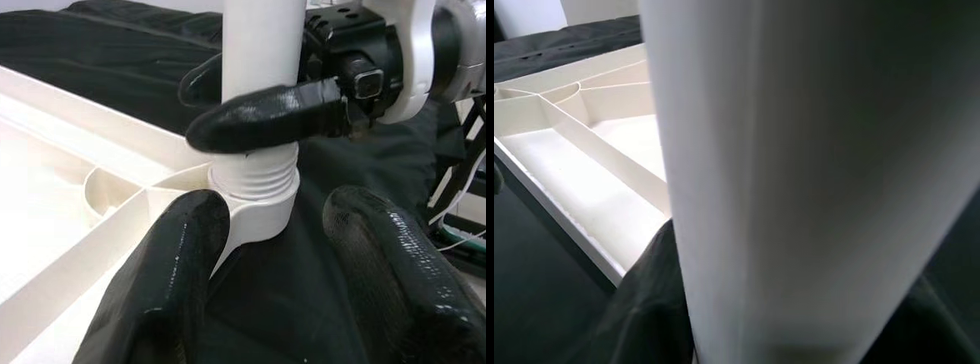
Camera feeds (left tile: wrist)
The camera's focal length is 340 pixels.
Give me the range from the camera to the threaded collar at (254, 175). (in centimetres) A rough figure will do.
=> 18 centimetres.
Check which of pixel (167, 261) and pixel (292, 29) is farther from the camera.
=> Pixel (292, 29).
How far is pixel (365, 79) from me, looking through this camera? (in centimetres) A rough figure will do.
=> 14 centimetres.
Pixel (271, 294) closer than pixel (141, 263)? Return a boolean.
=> False
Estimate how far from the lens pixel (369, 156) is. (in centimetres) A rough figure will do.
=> 29 centimetres.
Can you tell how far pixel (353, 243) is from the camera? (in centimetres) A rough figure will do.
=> 8 centimetres.
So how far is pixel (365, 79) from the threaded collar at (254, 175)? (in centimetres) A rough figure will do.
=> 7 centimetres.
